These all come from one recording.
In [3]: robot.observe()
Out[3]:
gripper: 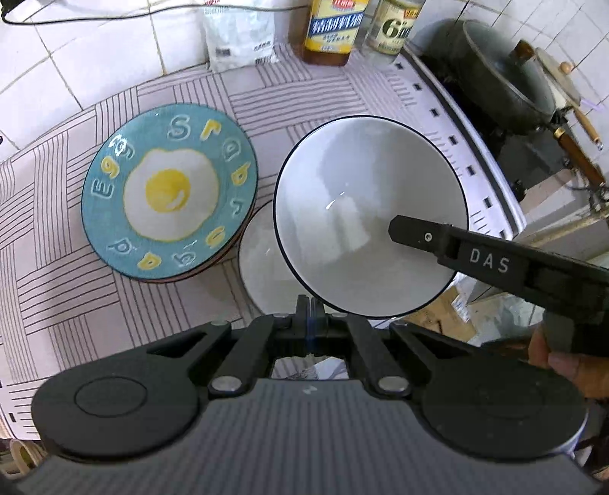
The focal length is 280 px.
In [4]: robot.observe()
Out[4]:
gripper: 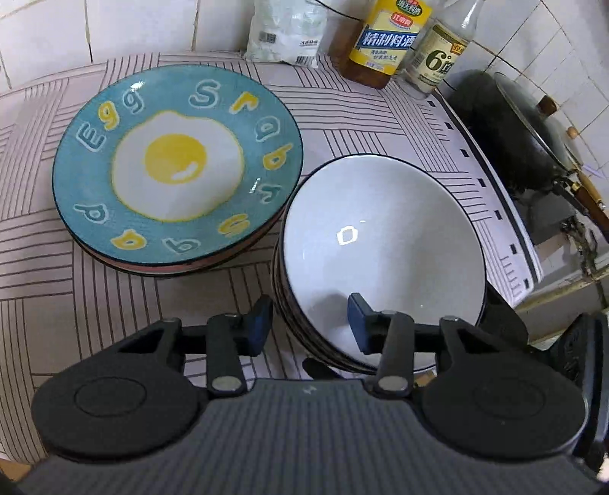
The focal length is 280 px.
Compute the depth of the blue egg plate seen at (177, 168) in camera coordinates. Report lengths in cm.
about 20.5 centimeters

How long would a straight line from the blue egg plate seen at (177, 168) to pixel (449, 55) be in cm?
about 41.9 centimeters

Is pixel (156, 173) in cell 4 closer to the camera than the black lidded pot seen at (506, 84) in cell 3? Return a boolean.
true

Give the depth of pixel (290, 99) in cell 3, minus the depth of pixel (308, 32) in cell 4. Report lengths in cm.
7.3 centimeters

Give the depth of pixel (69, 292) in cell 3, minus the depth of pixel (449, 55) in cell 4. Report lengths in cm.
-8.8 centimeters

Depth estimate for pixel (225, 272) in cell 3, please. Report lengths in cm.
about 29.1 centimeters

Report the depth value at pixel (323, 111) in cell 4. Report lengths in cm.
about 32.3 centimeters

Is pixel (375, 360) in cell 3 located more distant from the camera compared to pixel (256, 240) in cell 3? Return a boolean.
false

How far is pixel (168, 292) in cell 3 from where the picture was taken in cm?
about 27.4 centimeters

